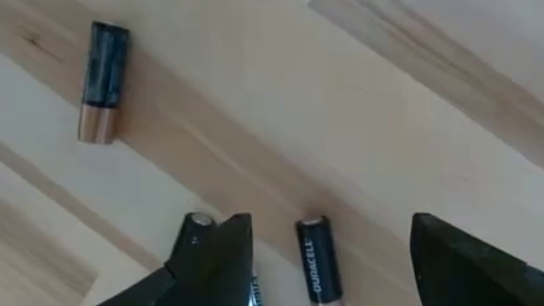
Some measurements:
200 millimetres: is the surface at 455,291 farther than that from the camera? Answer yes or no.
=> no
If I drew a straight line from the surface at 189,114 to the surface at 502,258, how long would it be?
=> 132 millimetres
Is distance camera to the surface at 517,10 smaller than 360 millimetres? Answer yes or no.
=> yes
